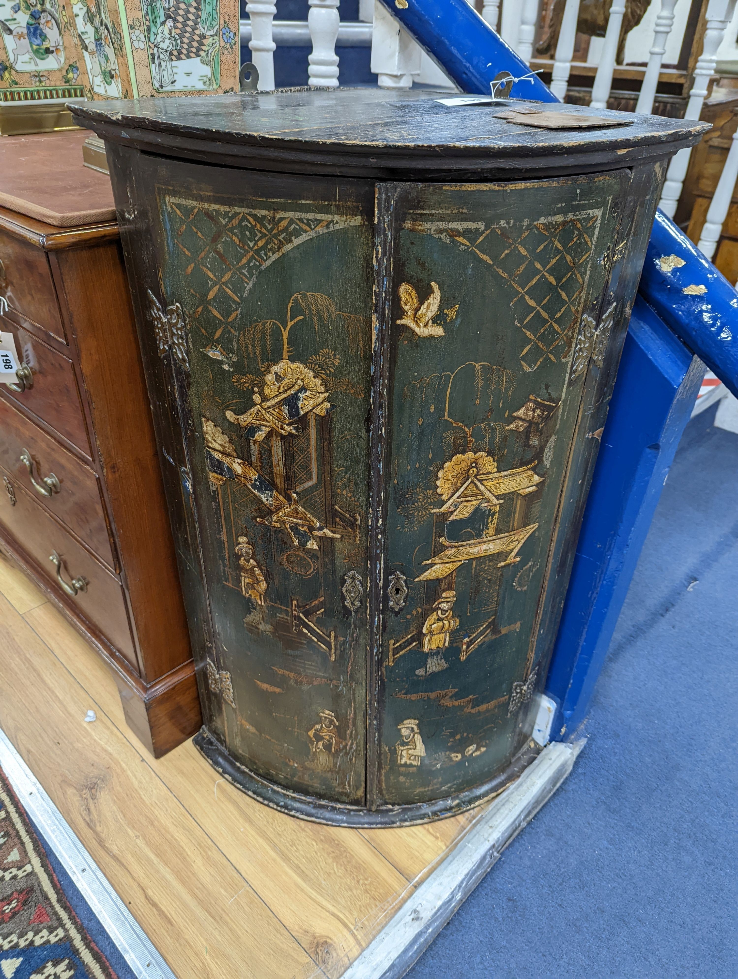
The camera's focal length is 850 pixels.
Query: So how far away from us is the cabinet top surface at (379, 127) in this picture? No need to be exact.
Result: About 0.89 metres from the camera.
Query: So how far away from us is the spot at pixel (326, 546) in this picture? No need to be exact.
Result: About 1.07 metres from the camera.
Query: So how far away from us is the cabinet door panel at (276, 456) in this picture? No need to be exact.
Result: About 1.02 metres from the camera.
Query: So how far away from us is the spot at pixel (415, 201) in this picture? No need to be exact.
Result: About 0.84 metres from the camera.
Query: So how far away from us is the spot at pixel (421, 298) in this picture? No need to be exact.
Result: About 0.89 metres from the camera.
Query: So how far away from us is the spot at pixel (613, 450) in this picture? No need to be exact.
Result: About 1.18 metres from the camera.
